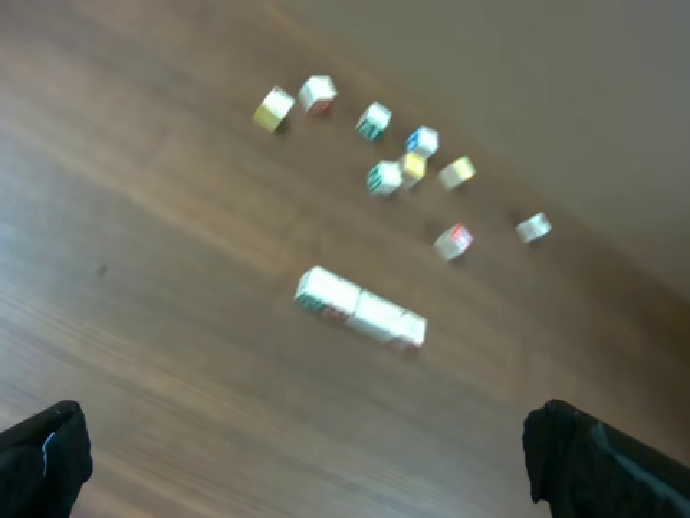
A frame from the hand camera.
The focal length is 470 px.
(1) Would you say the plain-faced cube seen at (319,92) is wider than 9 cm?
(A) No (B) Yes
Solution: (A) No
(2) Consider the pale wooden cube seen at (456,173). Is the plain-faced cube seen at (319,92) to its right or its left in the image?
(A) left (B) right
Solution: (A) left
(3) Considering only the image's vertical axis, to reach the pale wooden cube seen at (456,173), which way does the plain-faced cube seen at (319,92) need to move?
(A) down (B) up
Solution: (A) down
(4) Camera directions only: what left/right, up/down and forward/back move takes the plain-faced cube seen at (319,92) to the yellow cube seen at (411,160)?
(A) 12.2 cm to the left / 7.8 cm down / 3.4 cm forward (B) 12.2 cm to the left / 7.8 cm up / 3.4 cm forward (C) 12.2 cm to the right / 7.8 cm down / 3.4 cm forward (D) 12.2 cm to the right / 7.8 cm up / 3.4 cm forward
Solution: (C) 12.2 cm to the right / 7.8 cm down / 3.4 cm forward
